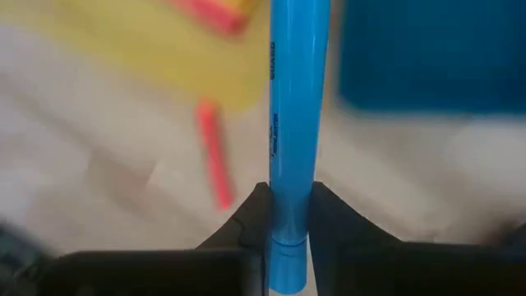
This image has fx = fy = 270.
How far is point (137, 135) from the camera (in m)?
0.309
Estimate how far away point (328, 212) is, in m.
0.077
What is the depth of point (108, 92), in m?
0.299
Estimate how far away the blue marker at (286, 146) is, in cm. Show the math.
True size ~ 1.6 cm
Edge pixels: (269, 146), (317, 148)
Size in pixels = sqrt((317 - 269)**2 + (148 - 146)**2) = 48 px
Distance = focal length * true size / size in pixels = 270 * 1.6 / 48 = 9.0 cm
